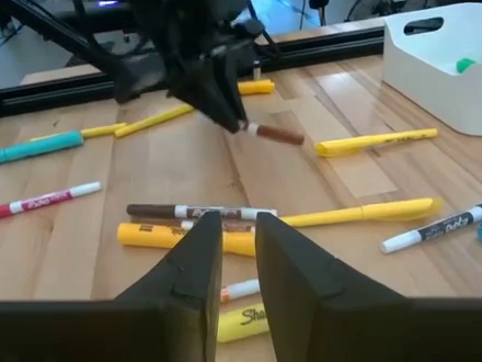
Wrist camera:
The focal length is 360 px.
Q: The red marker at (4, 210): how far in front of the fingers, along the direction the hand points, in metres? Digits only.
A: 0.215
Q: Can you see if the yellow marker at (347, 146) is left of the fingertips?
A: no
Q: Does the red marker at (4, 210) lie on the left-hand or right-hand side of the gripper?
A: left
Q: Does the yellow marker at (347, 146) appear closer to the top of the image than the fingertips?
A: yes
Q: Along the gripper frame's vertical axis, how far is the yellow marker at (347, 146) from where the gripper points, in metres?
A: down: 0.053
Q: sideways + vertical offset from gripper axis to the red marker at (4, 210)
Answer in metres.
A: left: 0.210, down: 0.107
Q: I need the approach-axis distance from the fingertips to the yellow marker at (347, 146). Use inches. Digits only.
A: 10.0
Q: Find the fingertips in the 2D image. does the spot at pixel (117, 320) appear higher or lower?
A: lower
